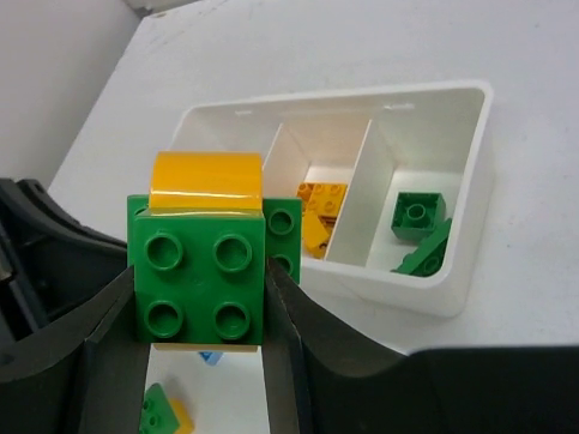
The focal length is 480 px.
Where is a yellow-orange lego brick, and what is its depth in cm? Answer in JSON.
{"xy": [200, 180], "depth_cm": 13.2}
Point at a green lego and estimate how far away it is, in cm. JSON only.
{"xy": [418, 212], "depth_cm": 35.4}
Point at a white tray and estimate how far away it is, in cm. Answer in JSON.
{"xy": [390, 140], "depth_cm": 37.9}
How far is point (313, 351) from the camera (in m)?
0.076
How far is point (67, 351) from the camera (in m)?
0.078
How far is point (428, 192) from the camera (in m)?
0.348
